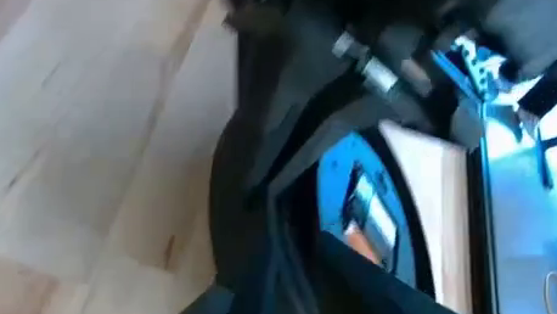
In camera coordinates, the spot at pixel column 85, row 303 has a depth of 18.5 cm.
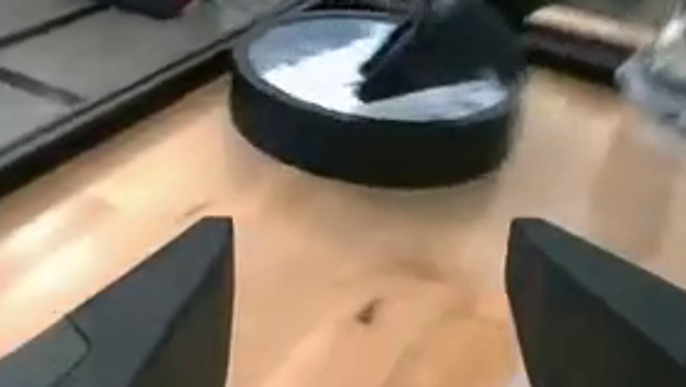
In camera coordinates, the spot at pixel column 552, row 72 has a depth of 67.3 cm.
